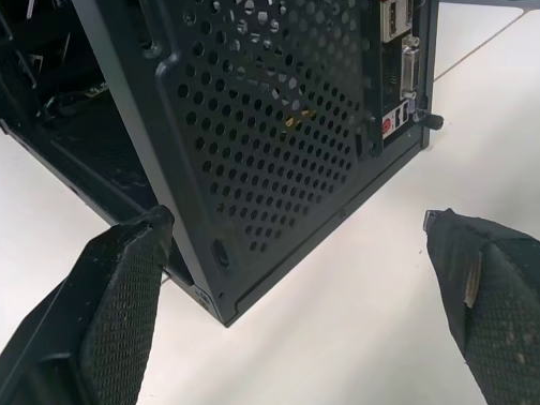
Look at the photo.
Find the distance between pixel (x=197, y=285) and the camera. I need it in mm. Approximately 197 mm.
Tell me which of pixel (x=161, y=180) and pixel (x=173, y=34) sits nearer to the lens. Closer: pixel (x=173, y=34)
please estimate depth for pixel (x=348, y=227)
I need it in mm. 246 mm or so.
Which one's nearer, pixel (x=439, y=218) or pixel (x=311, y=107)? That would be pixel (x=439, y=218).
Tell me the distance between the camera and pixel (x=372, y=114). I need it in mm. Depth: 229 mm.
